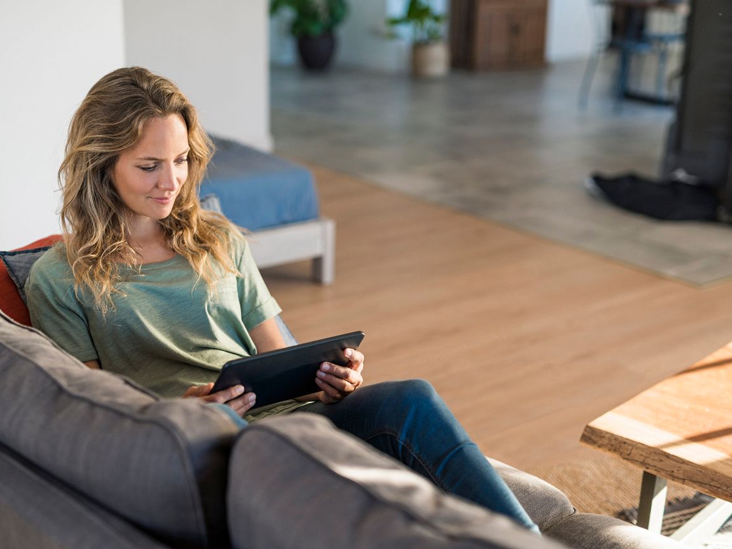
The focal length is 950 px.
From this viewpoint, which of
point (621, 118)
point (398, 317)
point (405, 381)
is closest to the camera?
point (405, 381)

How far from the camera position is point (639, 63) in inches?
401

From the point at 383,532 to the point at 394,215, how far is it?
4.11 meters

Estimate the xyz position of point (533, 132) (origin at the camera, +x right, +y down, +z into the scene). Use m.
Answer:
(1.23, -1.04, 7.00)

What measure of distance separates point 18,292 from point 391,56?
8329 millimetres

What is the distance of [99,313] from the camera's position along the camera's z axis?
1.73 meters

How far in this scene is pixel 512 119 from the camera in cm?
746

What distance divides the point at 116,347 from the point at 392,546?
3.39ft

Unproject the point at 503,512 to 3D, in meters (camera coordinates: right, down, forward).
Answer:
(0.20, 0.35, 1.39)

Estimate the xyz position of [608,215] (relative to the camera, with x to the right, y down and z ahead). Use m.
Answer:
(1.28, -0.31, 5.00)

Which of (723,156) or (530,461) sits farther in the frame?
(723,156)

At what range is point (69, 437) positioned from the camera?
1.08m

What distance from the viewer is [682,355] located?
335 centimetres

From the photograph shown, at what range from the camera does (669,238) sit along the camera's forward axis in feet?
15.2

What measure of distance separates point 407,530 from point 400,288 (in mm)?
3071

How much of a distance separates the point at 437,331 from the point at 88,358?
6.37 feet

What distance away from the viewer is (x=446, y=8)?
991 centimetres

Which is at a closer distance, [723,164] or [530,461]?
[530,461]

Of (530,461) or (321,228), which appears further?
(321,228)

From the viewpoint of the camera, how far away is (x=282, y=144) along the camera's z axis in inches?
254

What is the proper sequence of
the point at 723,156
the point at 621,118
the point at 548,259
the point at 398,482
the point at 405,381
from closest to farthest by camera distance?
1. the point at 398,482
2. the point at 405,381
3. the point at 548,259
4. the point at 723,156
5. the point at 621,118

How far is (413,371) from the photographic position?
3172mm

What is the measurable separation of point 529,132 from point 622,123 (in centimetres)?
91
